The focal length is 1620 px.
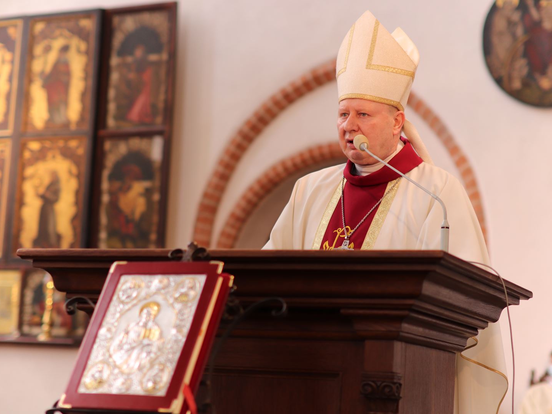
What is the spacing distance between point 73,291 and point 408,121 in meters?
2.63

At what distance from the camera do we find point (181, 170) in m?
15.1

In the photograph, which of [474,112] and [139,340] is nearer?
[139,340]

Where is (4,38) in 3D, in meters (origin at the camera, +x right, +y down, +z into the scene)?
(-2.71, -1.69, 16.23)

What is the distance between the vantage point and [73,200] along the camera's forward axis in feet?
49.6

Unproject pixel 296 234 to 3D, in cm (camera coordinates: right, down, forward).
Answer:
(7, 9, 533)

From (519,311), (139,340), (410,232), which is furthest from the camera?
(519,311)

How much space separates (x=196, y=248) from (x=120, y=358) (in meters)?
0.37

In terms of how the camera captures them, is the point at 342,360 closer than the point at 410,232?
Yes

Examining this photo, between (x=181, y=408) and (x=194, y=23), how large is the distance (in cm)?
1303

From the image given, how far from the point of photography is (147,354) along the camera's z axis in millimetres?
2618

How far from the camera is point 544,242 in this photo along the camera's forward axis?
12.2m

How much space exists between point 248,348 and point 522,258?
910 cm

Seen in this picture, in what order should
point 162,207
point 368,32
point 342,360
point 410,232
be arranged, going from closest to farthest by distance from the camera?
point 342,360 < point 410,232 < point 368,32 < point 162,207

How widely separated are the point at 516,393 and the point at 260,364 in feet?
30.4

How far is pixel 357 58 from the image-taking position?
589 cm

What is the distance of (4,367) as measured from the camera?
50.2ft

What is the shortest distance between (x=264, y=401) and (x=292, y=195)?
2375 millimetres

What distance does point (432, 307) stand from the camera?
3.19m

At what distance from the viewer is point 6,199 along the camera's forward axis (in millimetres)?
15664

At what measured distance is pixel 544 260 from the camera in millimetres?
12119

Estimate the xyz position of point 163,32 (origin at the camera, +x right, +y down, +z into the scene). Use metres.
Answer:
(-1.04, -1.61, 15.03)

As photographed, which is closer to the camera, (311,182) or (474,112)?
(311,182)
